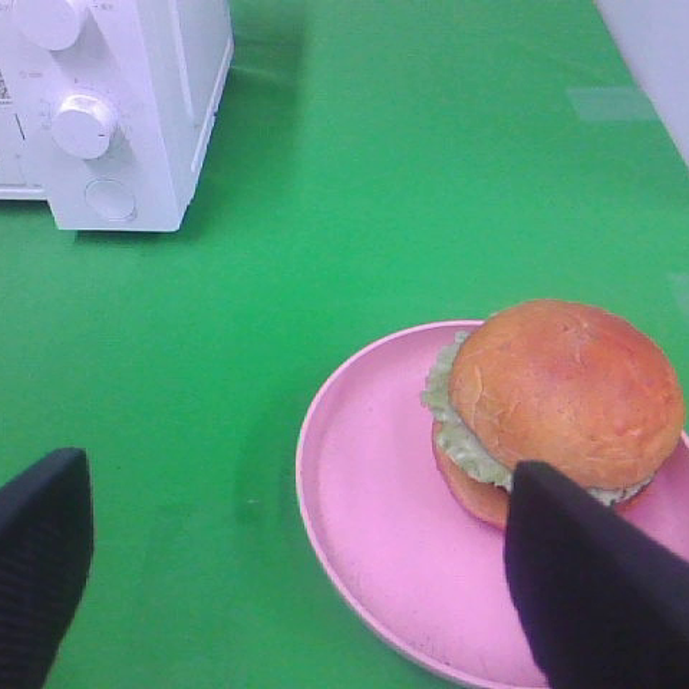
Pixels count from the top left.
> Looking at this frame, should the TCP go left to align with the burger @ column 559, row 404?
No.
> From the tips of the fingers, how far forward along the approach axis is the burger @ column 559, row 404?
187mm.
